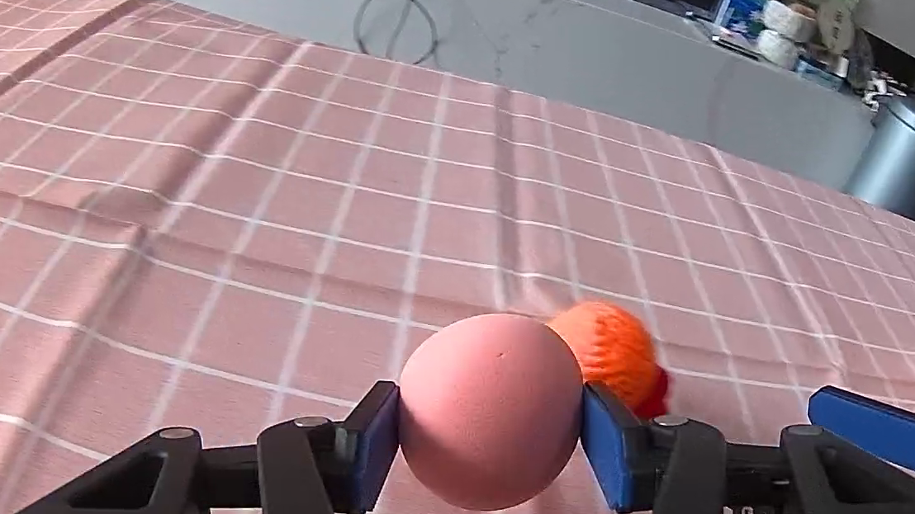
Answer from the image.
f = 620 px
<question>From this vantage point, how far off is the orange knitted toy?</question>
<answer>20.1 centimetres</answer>
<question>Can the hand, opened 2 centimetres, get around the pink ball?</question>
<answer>no</answer>
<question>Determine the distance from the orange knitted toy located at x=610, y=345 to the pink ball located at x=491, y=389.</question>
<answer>8.5 centimetres</answer>
